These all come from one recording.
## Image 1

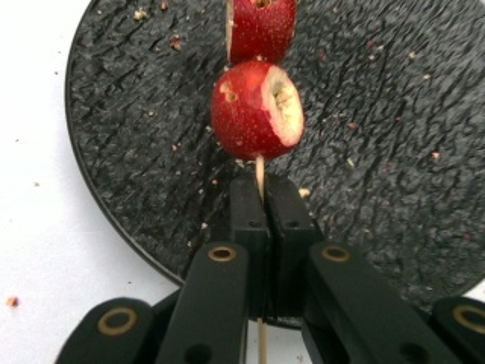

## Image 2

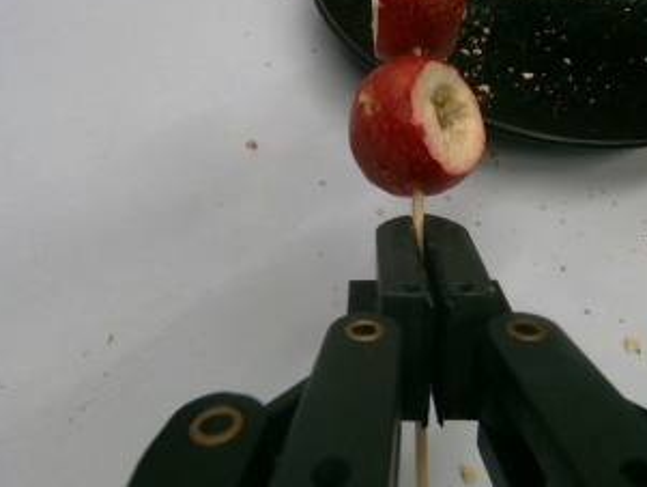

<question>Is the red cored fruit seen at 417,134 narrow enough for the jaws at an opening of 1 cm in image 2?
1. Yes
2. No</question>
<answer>2</answer>
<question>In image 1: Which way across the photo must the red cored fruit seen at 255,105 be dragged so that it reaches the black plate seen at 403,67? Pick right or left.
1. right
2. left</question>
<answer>1</answer>
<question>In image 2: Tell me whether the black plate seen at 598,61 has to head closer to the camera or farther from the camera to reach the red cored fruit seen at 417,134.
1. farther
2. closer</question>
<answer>2</answer>
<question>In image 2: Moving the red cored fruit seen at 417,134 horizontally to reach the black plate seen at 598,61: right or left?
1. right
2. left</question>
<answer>1</answer>
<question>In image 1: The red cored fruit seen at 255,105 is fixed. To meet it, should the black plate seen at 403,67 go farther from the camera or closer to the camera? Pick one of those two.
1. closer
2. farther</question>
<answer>1</answer>
